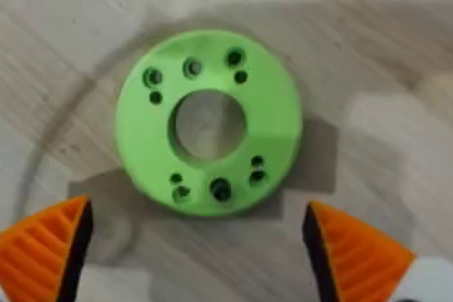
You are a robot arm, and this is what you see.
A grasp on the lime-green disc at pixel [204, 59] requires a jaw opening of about 86 mm.
